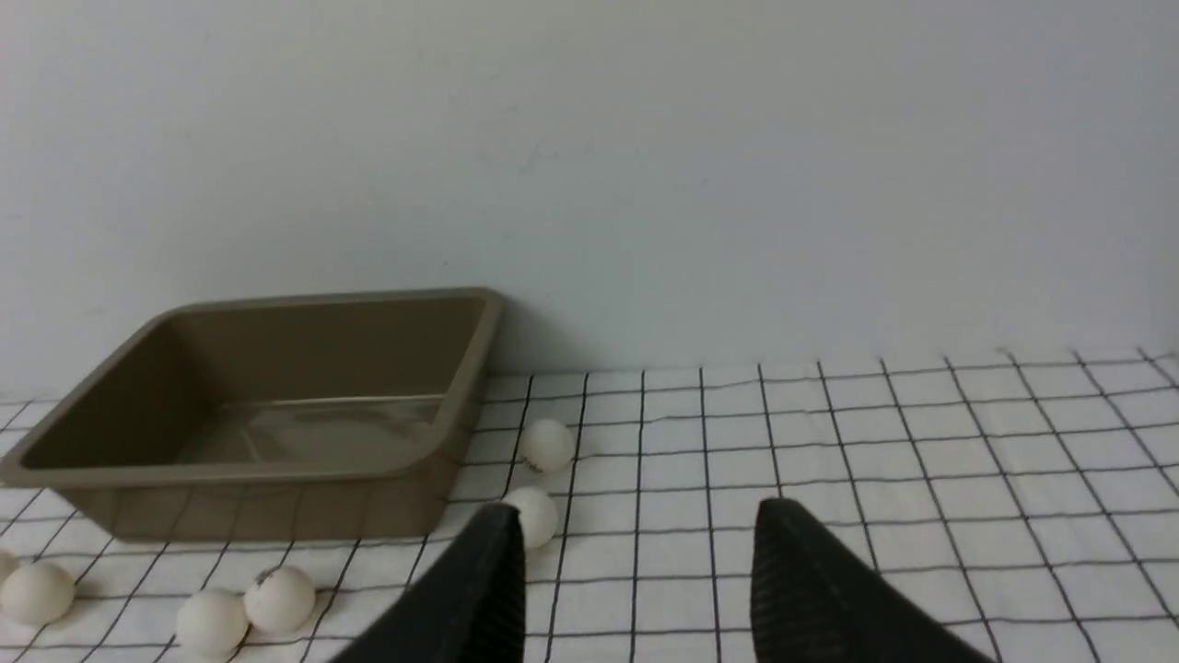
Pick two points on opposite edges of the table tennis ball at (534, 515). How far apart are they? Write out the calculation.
True size ≈ 3.9 cm
Edge pixels: (521, 487), (547, 542)
Apparent size = √((547 − 521)² + (542 − 487)²) = 61 px
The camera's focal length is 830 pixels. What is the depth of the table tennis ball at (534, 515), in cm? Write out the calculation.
Distance from the camera = focal length × true size / apparent size = 830 × 3.9 / 61 = 53.1 cm
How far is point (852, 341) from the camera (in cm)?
68.4
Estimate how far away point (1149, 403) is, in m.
0.605
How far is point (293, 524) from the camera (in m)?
0.573
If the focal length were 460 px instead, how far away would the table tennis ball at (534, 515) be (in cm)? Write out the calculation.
Distance from the camera = focal length × true size / apparent size = 460 × 3.9 / 61 = 29.4 cm
